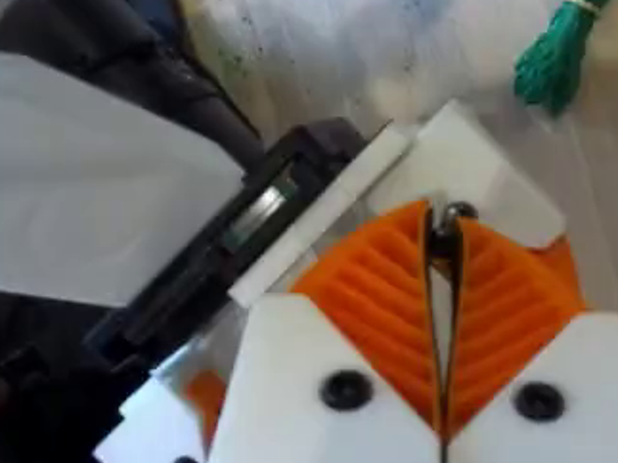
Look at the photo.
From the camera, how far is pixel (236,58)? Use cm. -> ~41.4 centimeters.
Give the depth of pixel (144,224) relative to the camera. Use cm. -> ~21.0 centimeters.
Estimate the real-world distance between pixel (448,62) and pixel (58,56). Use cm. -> ~21.4 centimeters.
